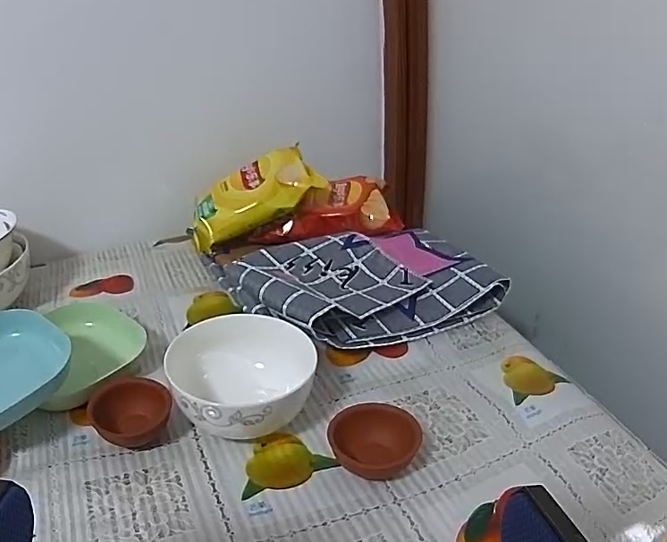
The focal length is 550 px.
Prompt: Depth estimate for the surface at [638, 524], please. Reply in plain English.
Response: The distance from the camera to the surface at [638, 524] is 34.0 cm.

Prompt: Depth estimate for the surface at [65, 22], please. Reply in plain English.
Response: The distance from the camera to the surface at [65, 22] is 61.3 cm.

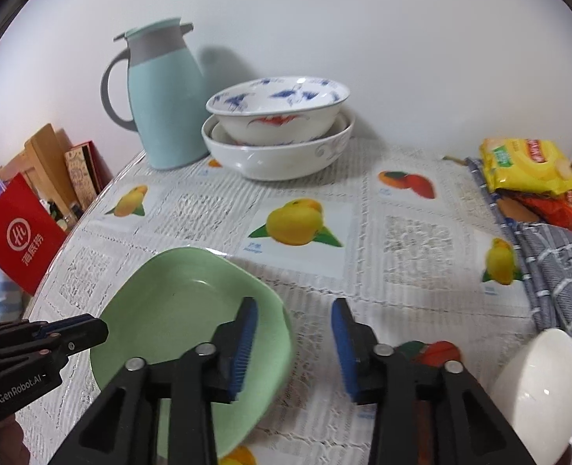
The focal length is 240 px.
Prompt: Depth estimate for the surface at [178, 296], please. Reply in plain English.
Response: The distance from the camera to the surface at [178, 296] is 18.3 cm.

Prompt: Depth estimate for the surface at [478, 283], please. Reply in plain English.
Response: The distance from the camera to the surface at [478, 283] is 18.2 cm.

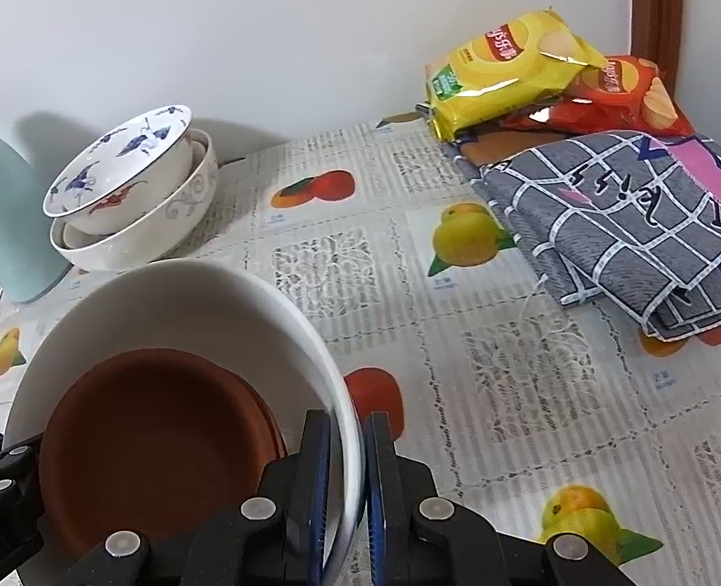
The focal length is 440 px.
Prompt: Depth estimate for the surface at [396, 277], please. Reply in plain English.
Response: The distance from the camera to the surface at [396, 277] is 32.2 cm.

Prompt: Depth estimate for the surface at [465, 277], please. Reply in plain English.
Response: The distance from the camera to the surface at [465, 277] is 31.1 cm.

